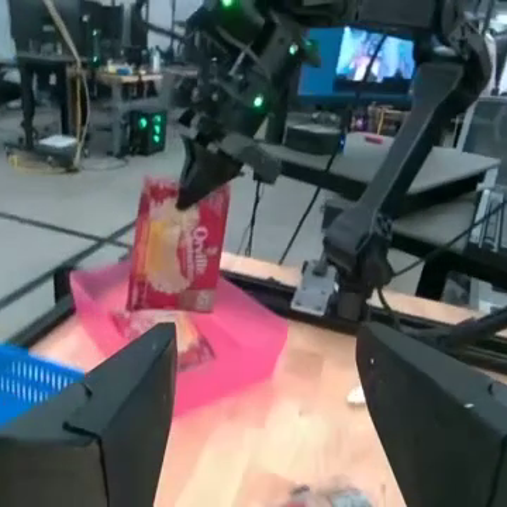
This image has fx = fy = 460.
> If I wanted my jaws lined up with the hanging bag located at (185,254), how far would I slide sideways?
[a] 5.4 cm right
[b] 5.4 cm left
b
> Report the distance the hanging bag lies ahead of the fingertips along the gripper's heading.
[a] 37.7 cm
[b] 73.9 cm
a
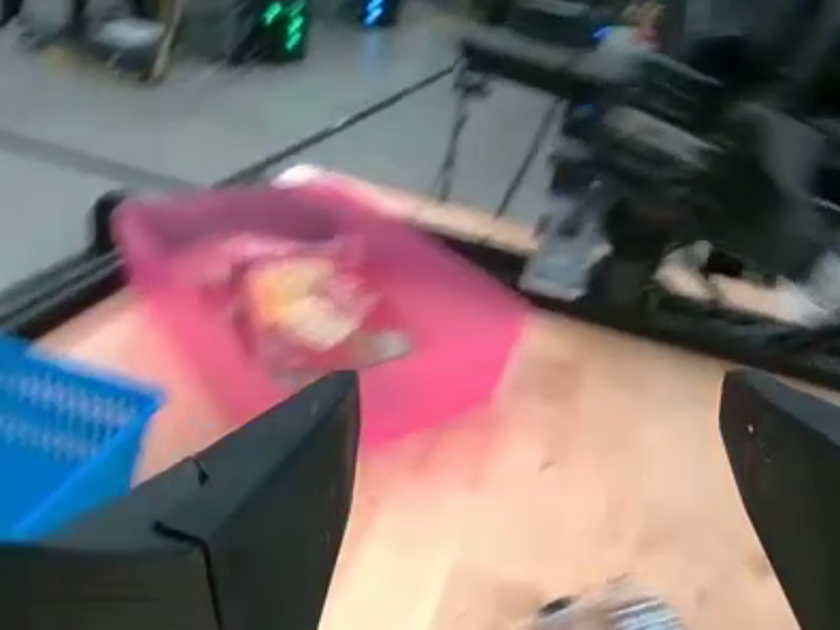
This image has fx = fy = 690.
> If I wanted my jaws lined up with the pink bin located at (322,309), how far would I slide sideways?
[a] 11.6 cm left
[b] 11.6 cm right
a
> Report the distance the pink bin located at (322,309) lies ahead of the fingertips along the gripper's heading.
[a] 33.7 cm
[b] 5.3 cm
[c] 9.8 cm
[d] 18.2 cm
a
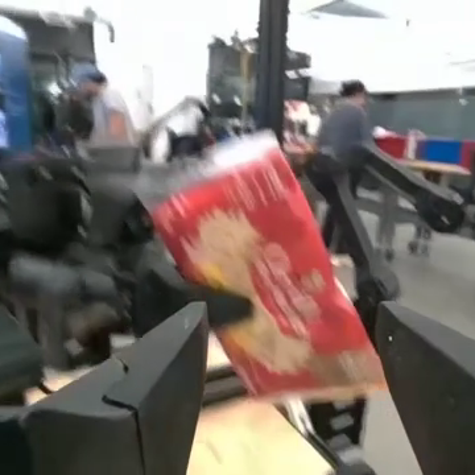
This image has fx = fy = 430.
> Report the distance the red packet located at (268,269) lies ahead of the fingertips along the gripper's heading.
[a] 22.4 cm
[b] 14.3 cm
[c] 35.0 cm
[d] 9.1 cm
b
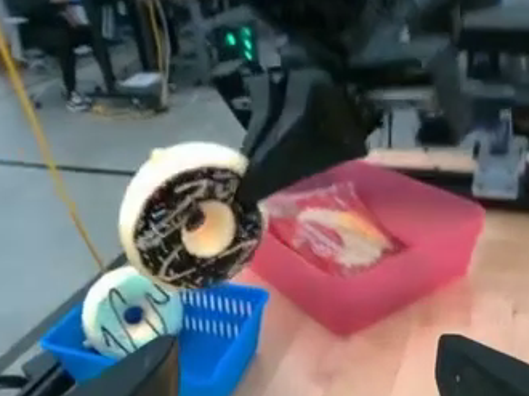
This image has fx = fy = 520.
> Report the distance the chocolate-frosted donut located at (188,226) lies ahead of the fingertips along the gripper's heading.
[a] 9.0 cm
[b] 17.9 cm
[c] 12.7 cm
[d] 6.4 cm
b
